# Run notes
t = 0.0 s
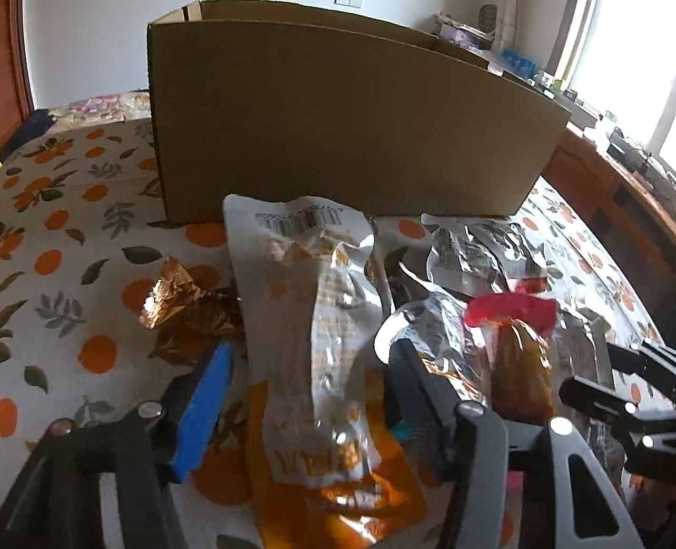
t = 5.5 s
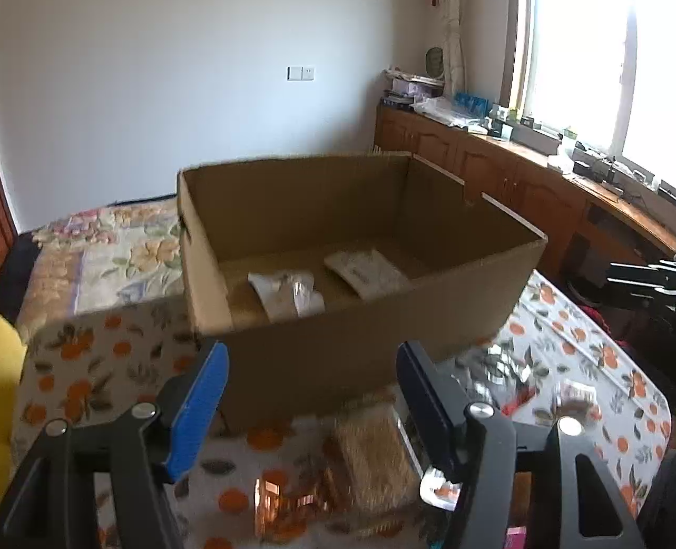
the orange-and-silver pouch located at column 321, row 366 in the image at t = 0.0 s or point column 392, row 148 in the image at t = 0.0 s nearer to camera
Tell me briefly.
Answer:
The orange-and-silver pouch located at column 321, row 366 in the image at t = 0.0 s.
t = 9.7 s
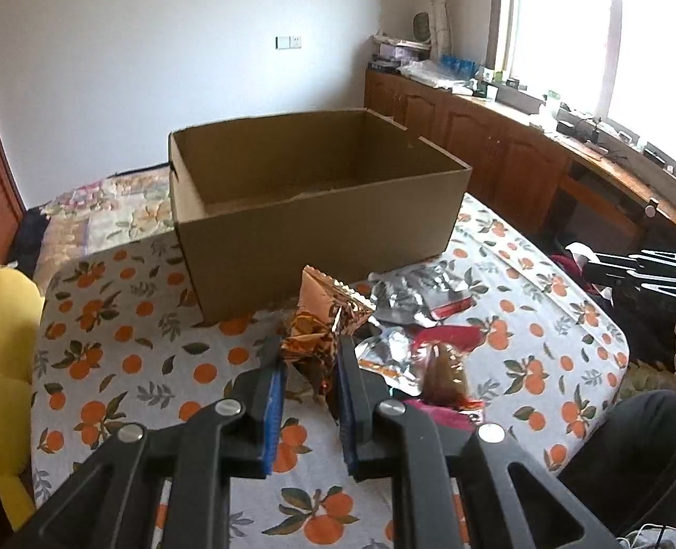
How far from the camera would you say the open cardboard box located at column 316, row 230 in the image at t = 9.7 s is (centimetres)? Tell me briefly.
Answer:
About 27.7 cm from the camera.
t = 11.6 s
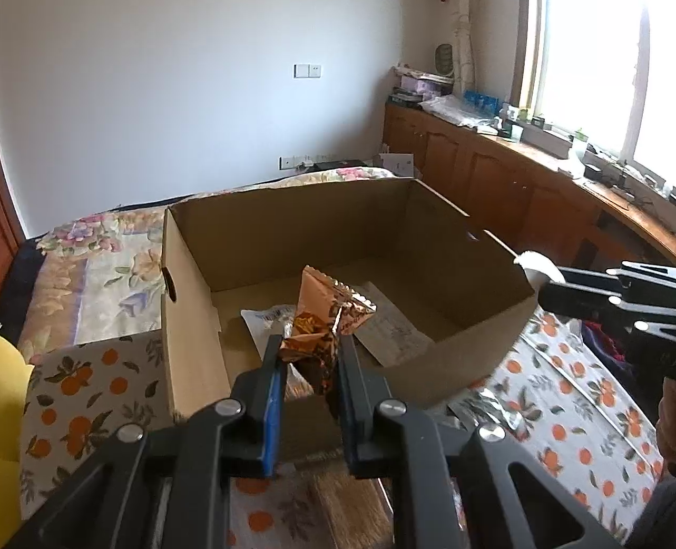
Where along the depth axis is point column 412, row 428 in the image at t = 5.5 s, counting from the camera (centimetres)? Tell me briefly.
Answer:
About 23.9 cm from the camera.
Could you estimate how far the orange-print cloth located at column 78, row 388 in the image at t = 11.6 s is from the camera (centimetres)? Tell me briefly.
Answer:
I'd estimate 23.9 cm.
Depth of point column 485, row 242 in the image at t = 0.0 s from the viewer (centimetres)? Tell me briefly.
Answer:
Around 21.8 cm.
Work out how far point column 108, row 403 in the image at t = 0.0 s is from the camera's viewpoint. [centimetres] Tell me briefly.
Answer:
Point column 108, row 403 in the image at t = 0.0 s sits about 10.7 cm away.
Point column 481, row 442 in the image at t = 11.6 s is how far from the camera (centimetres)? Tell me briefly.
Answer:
Its depth is about 6.6 cm.
